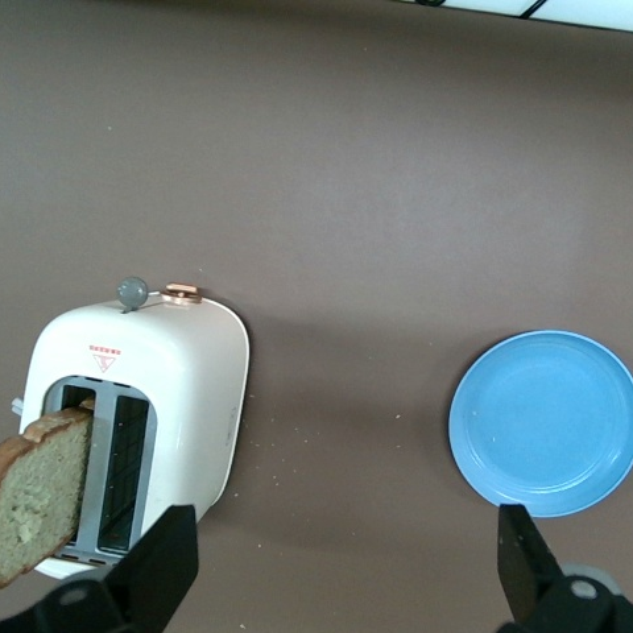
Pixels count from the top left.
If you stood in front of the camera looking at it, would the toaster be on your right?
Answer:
yes
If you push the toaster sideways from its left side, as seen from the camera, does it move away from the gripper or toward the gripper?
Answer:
toward the gripper
